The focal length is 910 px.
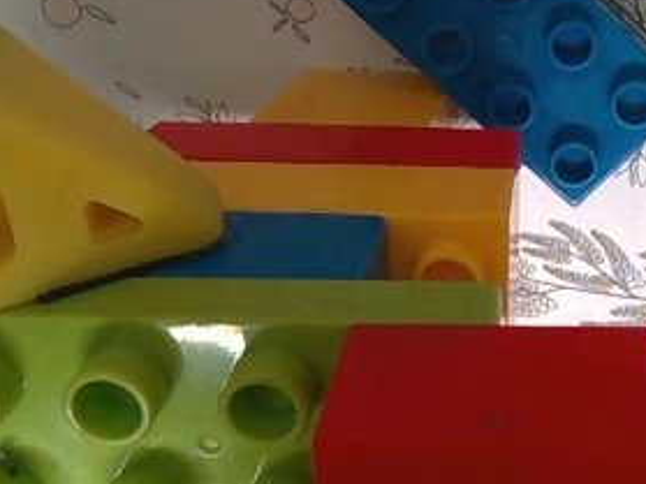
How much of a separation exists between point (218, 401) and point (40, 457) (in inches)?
0.97

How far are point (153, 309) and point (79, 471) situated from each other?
0.022 meters

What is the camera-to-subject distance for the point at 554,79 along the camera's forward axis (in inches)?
6.36

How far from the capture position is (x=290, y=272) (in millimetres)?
106

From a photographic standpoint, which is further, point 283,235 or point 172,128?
point 172,128

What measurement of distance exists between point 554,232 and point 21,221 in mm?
126

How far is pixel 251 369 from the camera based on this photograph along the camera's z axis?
0.096 m

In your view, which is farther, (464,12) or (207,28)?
(207,28)

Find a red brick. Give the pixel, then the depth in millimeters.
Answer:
(501, 450), 75 millimeters

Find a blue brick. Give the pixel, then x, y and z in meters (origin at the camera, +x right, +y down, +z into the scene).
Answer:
(512, 24), at (0.034, -0.039, 0.159)

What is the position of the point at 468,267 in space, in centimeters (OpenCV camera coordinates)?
(1.8, 0.3, 11.4)

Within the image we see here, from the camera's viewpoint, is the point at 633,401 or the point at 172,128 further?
the point at 172,128

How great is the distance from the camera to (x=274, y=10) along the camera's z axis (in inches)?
7.49

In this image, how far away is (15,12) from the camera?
20.6 cm

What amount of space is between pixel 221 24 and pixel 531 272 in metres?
0.086

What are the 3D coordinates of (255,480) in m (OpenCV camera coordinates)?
(-0.007, 0.026, 0.103)

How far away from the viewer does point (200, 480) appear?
0.345ft

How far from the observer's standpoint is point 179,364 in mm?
100

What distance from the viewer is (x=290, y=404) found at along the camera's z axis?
0.323ft
